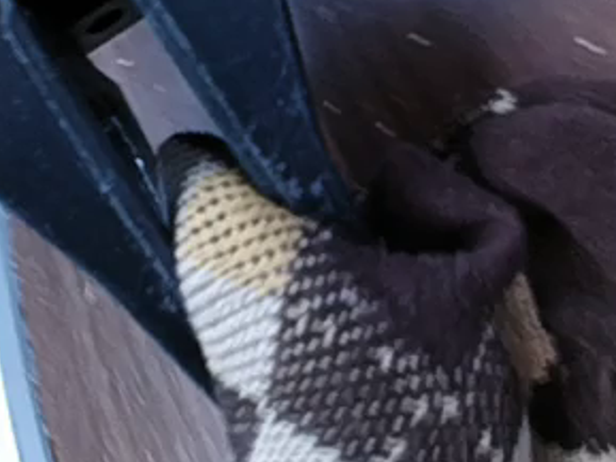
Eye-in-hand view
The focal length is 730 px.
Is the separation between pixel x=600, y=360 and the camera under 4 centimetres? No.
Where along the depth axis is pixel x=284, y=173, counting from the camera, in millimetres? About 89 millimetres.
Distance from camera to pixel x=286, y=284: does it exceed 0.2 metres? No.
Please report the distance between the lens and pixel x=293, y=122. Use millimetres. About 88 millimetres.
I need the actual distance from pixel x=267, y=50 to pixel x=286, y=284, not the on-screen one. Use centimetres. About 2.8 centimetres.
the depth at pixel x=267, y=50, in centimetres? About 8.5 centimetres.
